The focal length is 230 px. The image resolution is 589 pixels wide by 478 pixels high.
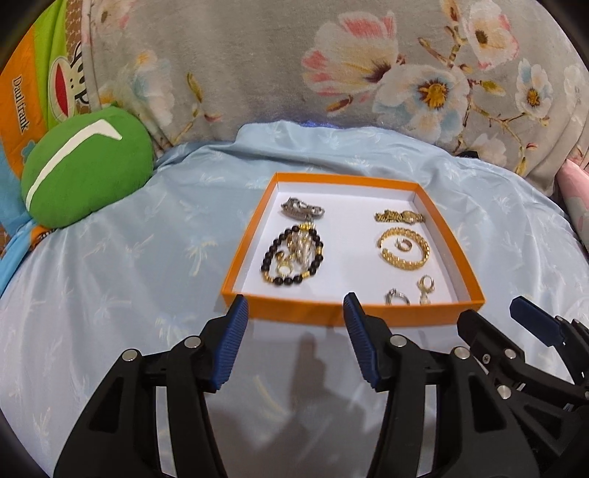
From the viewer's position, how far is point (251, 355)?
13.8 centimetres

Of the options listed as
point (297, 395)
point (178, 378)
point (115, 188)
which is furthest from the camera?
point (115, 188)

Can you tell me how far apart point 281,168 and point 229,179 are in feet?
0.286

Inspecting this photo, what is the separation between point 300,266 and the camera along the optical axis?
0.207 metres

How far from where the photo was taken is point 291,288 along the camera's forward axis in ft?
0.616

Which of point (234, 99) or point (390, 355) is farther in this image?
point (234, 99)

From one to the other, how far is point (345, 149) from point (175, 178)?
300mm

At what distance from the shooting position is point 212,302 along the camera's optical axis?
6.84 inches

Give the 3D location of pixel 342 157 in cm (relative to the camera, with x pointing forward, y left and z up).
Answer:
(33.5, -7.5, 12.7)

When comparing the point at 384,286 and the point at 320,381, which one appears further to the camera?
the point at 384,286

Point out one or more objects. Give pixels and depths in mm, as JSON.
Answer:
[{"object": "orange box", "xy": [331, 317], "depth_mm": 148}]

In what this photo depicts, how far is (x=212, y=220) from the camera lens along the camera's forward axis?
262mm

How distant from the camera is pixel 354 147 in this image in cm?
35.9

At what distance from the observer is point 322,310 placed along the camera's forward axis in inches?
5.66

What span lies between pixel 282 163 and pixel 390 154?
185 millimetres

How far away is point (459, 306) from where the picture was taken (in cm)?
13.1

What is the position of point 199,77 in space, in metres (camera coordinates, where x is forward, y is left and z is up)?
(0.329, 0.184, 0.315)

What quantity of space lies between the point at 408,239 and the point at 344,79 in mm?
308
